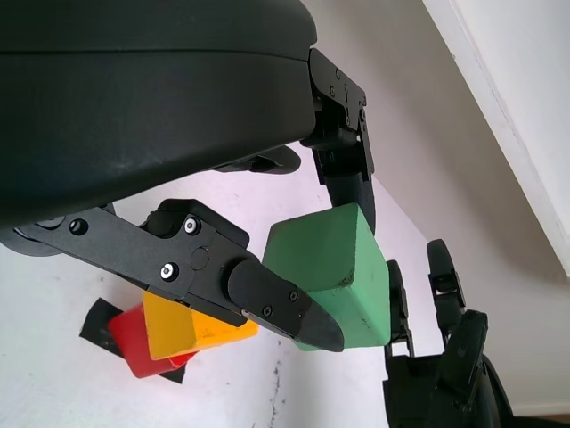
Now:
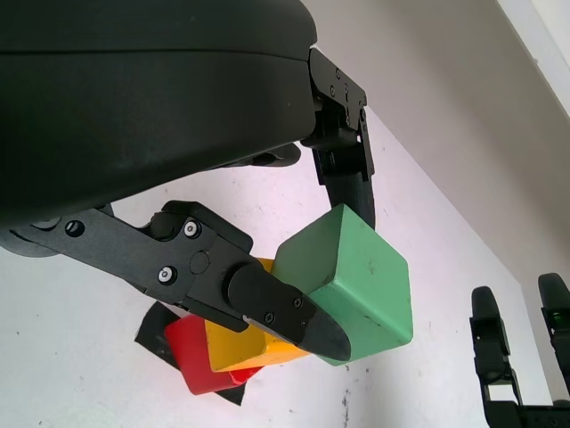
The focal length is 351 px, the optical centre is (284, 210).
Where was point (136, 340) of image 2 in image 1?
[81, 335]
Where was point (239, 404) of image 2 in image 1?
[180, 382]
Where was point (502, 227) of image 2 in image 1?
[425, 208]
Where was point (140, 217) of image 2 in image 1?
hidden
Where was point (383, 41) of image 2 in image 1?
[320, 33]
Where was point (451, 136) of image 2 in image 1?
[381, 126]
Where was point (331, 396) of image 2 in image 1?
[265, 368]
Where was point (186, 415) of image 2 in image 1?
[131, 396]
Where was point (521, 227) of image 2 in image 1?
[440, 208]
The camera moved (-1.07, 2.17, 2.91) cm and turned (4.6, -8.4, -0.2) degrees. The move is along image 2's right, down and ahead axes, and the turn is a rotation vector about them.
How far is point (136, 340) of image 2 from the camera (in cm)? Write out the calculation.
Same point in image 1: (81, 335)
Lens distortion: small
Corrected for the turn = (81, 335) rotated by (-4.6, 8.4, 0.2) degrees = (139, 357)
Shift in y = 357 - 340 = 17 px
Pixels from centre = 357 - 210 = 147 px
Depth = (focal length · move down - pixels from centre · move ahead) / shift = (351 · 2.17 - 147 · 2.91) / 17 = (761.67 - 427.77) / 17 = 333.9 / 17 = 19.6 cm
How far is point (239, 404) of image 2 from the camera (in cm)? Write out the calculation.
Same point in image 1: (180, 382)
Lens distortion: small
Corrected for the turn = (180, 382) rotated by (-4.6, 8.4, 0.2) degrees = (230, 412)
Shift in x = 230 - 239 = -9 px, too small to triangulate
Depth by eye ≈ 22.5 cm
